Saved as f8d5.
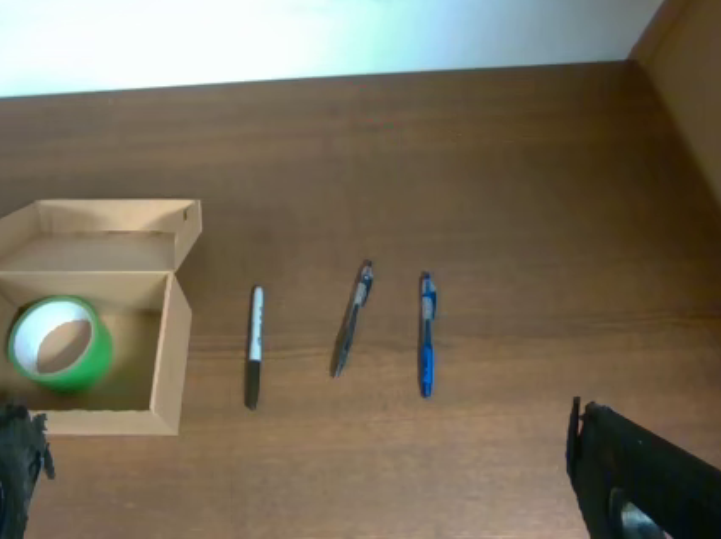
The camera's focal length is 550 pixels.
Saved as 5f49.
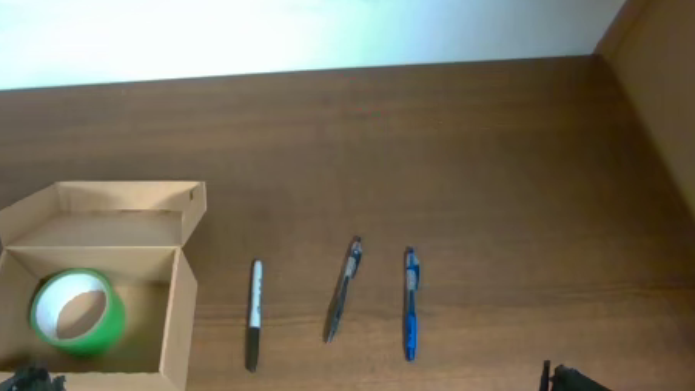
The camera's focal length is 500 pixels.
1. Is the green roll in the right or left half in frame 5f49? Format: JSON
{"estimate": "left"}
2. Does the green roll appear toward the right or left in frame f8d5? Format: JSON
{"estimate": "left"}
